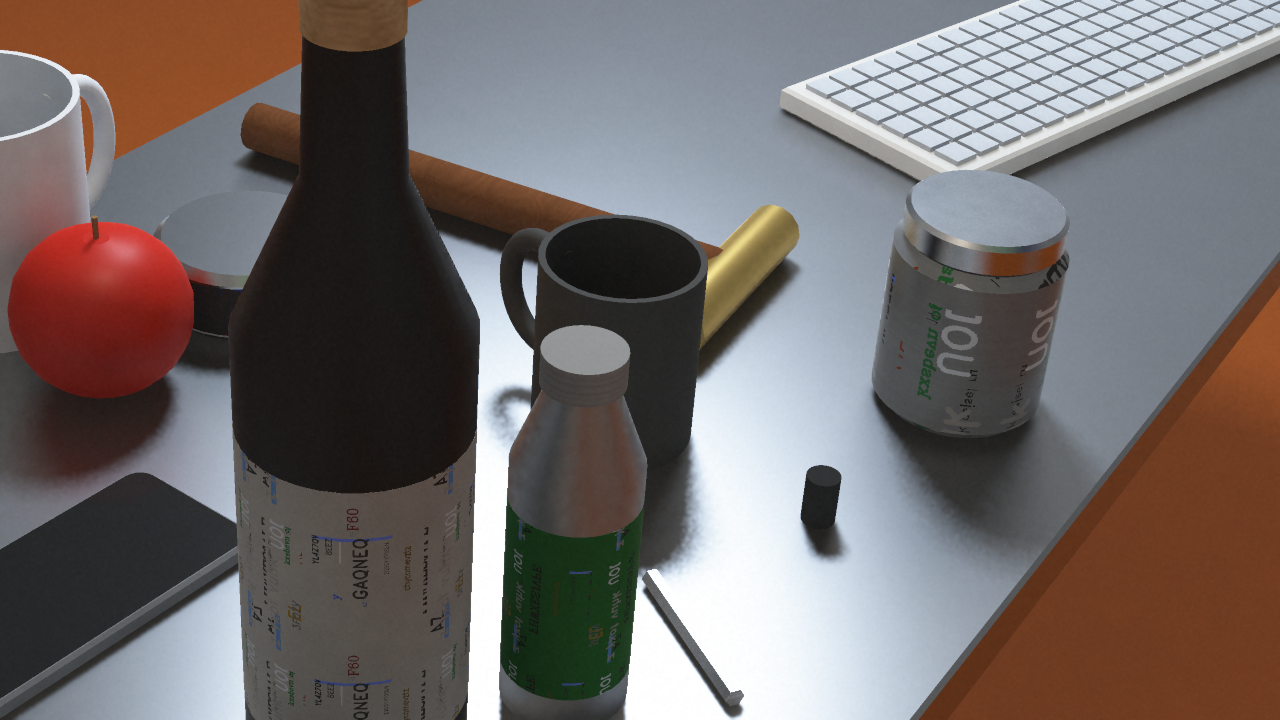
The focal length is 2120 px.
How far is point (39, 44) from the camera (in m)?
2.54
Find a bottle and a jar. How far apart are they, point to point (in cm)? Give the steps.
Bottle: pixel (573, 535), depth ~ 72.0 cm
Jar: pixel (971, 303), depth ~ 89.7 cm
Difference across the image ~ 18.3 cm
Depth difference = 89.7 - 72.0 = 17.7 cm
Straight-line distance = sqrt(difference across the image**2 + depth difference**2) = sqrt(18.3**2 + 17.7**2) = 25.5 cm
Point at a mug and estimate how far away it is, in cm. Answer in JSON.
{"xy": [45, 159], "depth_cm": 90.9}
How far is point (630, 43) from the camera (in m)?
1.26
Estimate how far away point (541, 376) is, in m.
0.71
